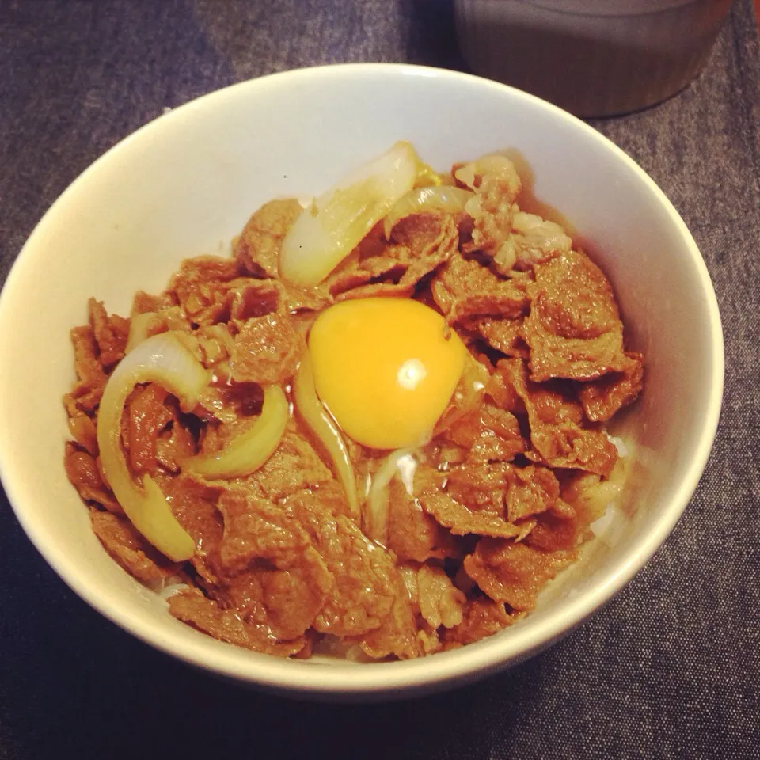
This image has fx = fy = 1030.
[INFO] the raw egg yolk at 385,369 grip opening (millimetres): 40
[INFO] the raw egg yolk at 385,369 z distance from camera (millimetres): 263
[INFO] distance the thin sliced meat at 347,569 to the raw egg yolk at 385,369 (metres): 0.05
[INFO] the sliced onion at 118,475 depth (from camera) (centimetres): 24
